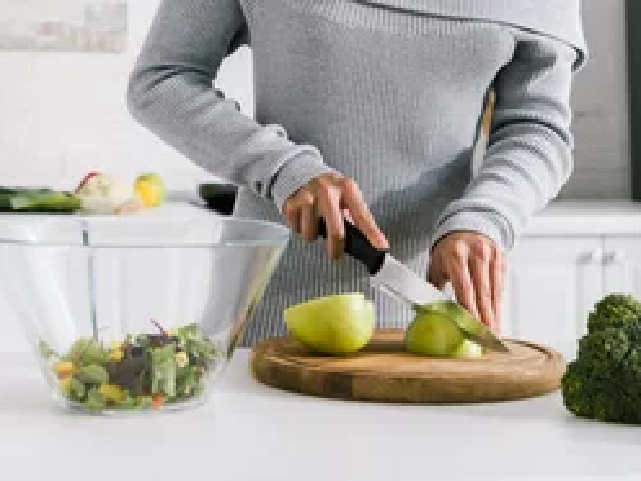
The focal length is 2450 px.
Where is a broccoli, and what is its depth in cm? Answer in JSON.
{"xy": [637, 365], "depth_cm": 210.8}
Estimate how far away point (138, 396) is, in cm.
216.2
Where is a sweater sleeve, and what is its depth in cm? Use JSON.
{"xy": [520, 143], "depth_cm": 287.5}
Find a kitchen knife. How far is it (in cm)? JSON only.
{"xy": [412, 288], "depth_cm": 239.6}
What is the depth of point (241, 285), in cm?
216.5
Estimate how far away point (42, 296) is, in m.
2.139
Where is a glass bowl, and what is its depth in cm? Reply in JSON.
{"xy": [133, 303], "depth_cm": 211.2}
